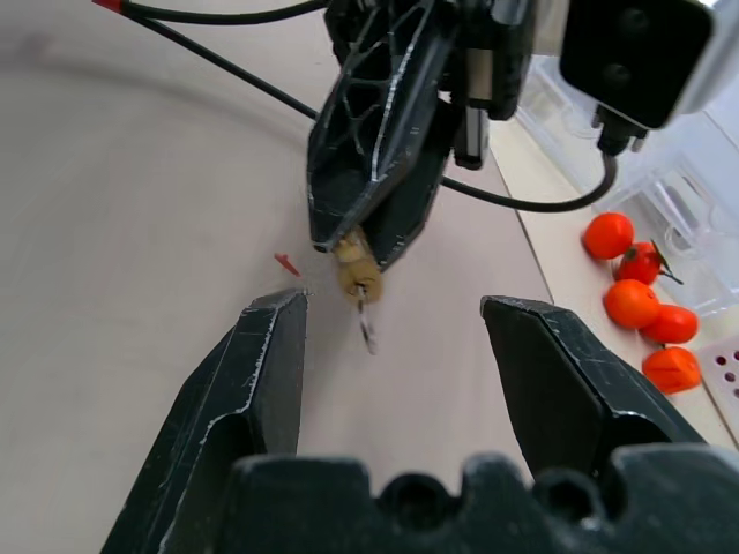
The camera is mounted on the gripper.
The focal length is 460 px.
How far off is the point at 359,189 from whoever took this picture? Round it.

roughly 10 cm

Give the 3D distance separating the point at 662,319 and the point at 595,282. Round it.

roughly 6 cm

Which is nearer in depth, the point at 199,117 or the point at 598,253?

the point at 199,117

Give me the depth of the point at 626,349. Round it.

roughly 38 cm

